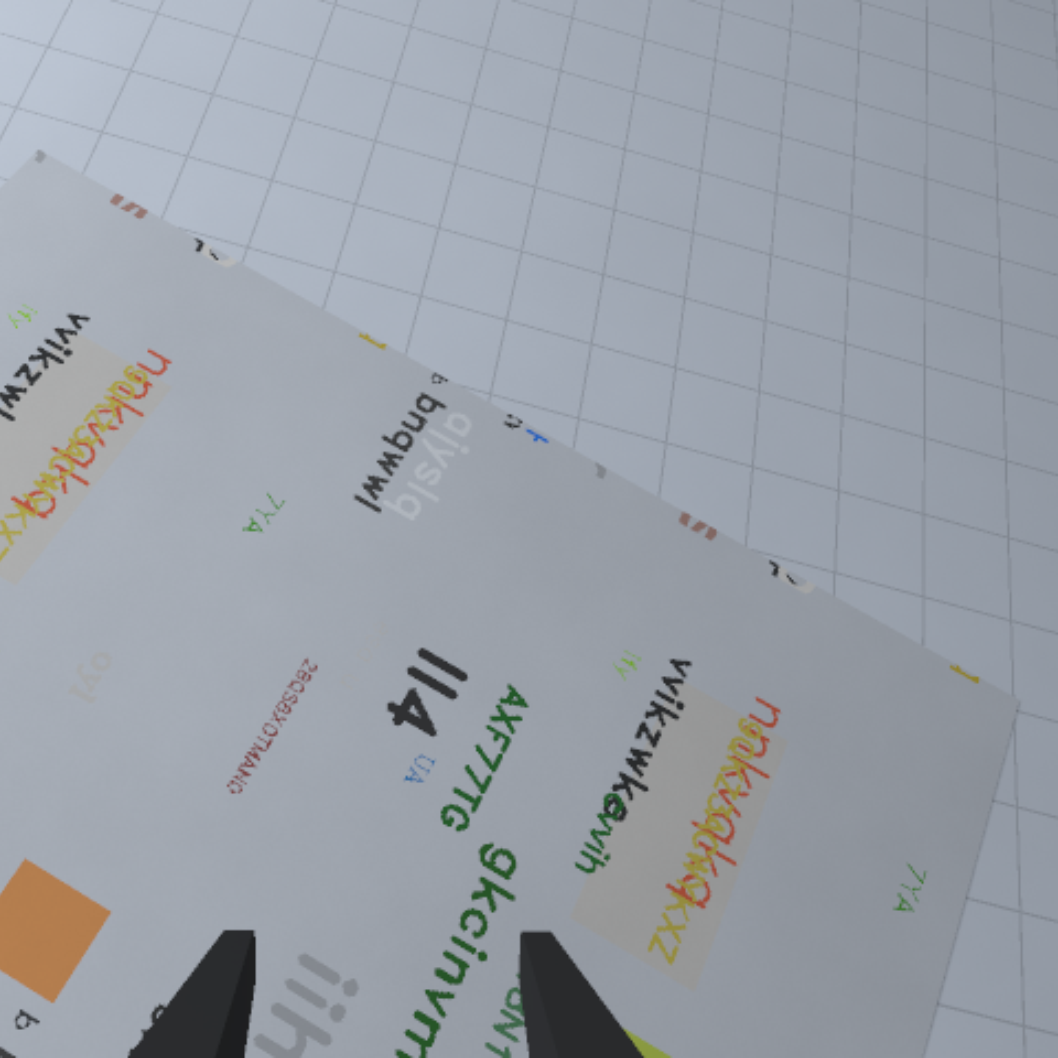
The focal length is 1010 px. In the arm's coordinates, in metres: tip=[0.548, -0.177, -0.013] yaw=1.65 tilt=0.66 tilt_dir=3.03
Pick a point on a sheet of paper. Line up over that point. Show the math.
Sheet of paper: pixel (210, 706)
Spot straight below the gripper: (334, 953)
Error right in the picture ≈ -0.029 m
Error up in the picture ≈ 0.051 m
Picture right, in the arm's axes = (cos(yaw), sin(yaw)) = (cos(1.65), sin(1.65)) = (-0.079, 0.997)
Picture up, in the arm's axes = (-sin(yaw), cos(yaw)) = (-0.997, -0.079)
Move = error right × picture right + error up × picture up = -0.029 × (-0.079, 0.997) + 0.051 × (-0.997, -0.079) = (-0.049, -0.033) m
New position = tip + move = (0.548, -0.177) + (-0.049, -0.033) = (0.499, -0.210) m
Distance to move = √((-0.049)² + (-0.033)²) = 0.059 m
Lined up already (within 0.02 m)? 0.059 ≥ 0.02, so no
